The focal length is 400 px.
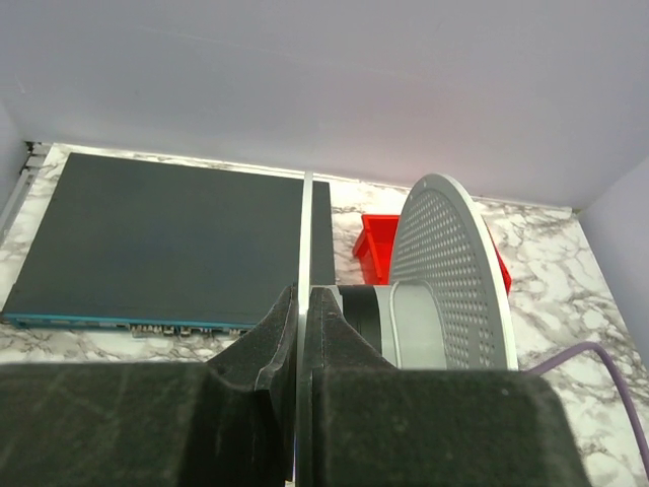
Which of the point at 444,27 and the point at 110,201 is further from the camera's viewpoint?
the point at 110,201

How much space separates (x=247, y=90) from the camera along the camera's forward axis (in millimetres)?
650

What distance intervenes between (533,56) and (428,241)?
0.578m

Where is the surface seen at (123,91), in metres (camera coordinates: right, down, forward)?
(-0.333, -0.255, 0.641)

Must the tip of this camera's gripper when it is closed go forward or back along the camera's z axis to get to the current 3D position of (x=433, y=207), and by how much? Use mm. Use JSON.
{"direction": "forward", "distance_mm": 44}

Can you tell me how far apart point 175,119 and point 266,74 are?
18.7 centimetres

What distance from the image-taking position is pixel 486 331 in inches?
5.47

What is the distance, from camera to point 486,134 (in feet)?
2.447

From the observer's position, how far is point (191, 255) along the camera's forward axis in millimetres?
601

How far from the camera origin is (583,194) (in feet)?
2.962

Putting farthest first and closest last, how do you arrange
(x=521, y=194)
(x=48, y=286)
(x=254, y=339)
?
(x=521, y=194)
(x=48, y=286)
(x=254, y=339)

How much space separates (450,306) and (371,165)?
66.4 centimetres

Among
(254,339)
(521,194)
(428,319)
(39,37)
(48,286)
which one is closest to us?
(254,339)

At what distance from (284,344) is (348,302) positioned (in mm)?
100

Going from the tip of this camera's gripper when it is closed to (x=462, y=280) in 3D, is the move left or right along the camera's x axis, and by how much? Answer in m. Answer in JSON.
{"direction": "right", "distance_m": 0.061}

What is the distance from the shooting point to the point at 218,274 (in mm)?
594

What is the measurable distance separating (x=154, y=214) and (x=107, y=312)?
171mm

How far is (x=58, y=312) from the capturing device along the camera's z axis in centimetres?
51.3

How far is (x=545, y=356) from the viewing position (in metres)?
0.698

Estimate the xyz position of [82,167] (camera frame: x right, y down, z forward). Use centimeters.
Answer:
(-39.6, -13.0, 63.7)

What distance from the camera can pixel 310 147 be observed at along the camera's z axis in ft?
2.486

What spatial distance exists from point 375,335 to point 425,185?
8.2 centimetres

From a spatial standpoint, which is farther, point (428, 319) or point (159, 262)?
point (159, 262)

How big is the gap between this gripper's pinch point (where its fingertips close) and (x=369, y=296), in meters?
0.051

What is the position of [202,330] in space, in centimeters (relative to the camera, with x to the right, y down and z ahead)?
(-17.7, 11.6, 56.2)

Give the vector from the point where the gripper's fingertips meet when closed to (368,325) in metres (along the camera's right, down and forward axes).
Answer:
(0.025, 0.016, 0.031)

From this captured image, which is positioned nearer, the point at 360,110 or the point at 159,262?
the point at 159,262
